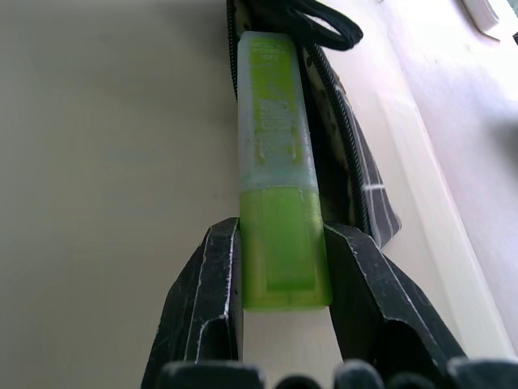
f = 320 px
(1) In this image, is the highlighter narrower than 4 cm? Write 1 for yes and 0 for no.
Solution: 1
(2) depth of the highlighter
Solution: about 9.9 cm
